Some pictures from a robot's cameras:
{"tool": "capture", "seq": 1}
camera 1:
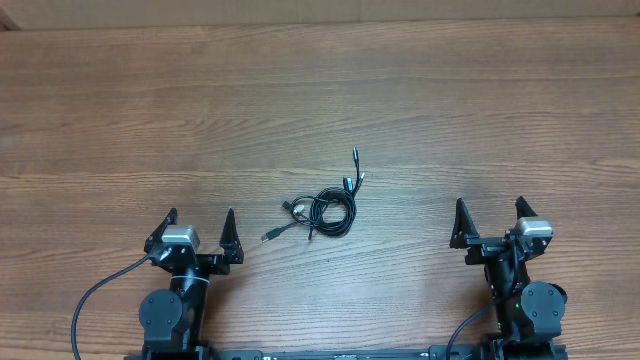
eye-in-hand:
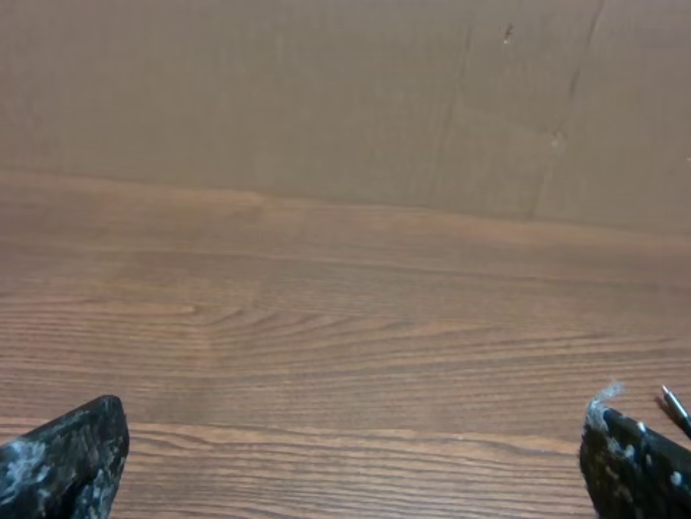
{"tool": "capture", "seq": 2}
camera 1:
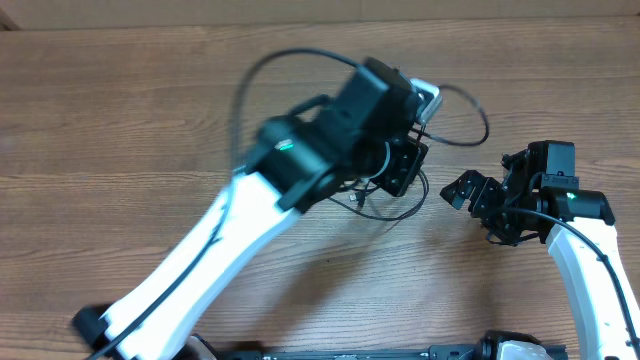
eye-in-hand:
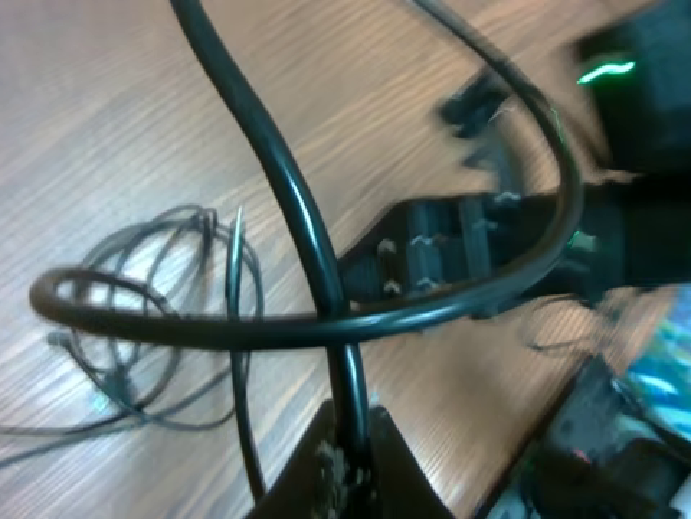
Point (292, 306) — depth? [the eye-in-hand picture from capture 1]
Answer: 41.0 cm
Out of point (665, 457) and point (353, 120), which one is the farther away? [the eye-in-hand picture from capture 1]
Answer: Point (353, 120)
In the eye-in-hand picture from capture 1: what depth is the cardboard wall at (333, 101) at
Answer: 56.7 cm
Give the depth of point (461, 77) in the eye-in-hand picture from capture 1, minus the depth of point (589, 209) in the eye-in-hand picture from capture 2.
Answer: 33.9 cm
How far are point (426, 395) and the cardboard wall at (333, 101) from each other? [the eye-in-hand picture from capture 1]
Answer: 37.7 cm
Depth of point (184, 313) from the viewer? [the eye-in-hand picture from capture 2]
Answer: 39.5 cm
